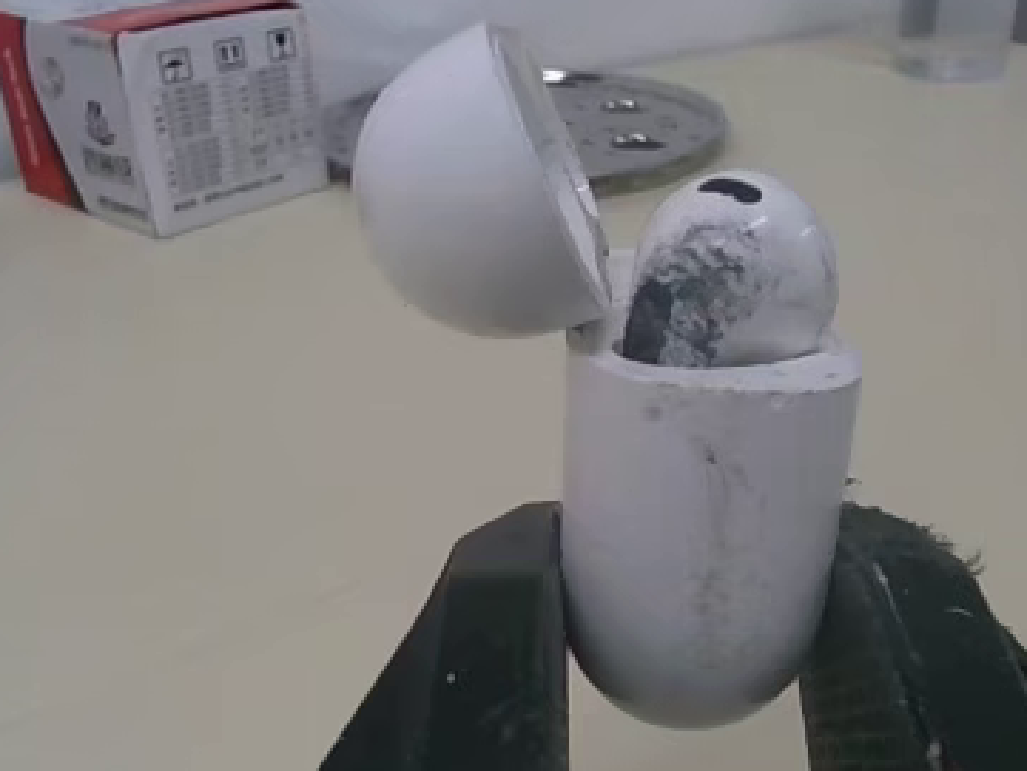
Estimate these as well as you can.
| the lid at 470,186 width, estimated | 1.5cm. |
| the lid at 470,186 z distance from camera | 7.2cm. |
